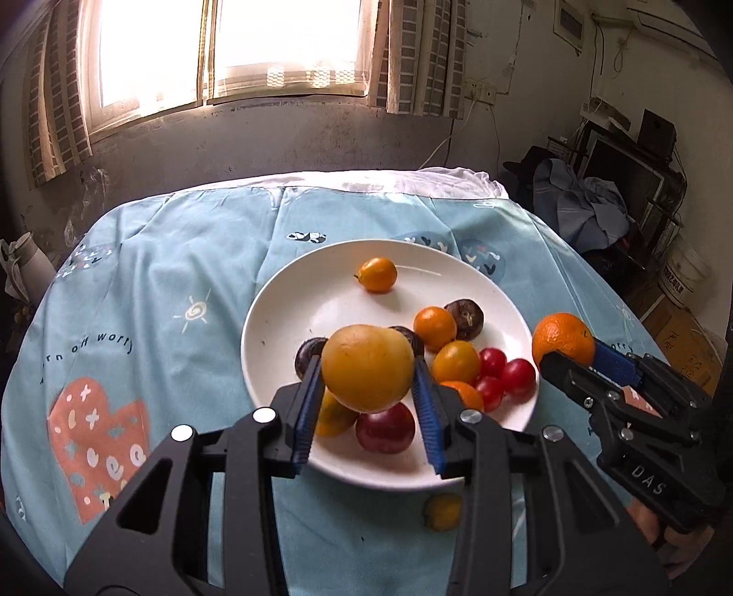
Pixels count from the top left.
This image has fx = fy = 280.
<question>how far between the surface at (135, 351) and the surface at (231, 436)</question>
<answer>I'd say 20.0 cm.</answer>
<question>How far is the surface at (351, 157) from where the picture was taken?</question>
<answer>The camera is 95.8 cm from the surface at (351, 157).</answer>
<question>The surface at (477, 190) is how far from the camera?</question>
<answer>It's roughly 52.8 cm from the lens.</answer>
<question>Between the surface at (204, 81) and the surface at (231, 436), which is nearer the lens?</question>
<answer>That's the surface at (231, 436).</answer>
